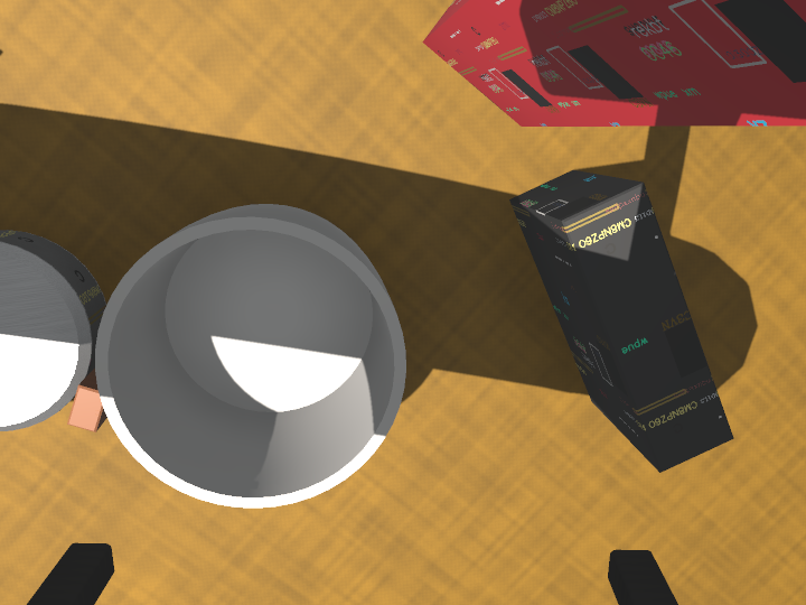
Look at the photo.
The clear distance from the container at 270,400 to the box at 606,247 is 2.8 in.
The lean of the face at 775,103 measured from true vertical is 0°.
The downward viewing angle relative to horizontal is 75°.
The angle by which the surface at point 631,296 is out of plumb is 90°.
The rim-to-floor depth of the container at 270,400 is 3.1 in.
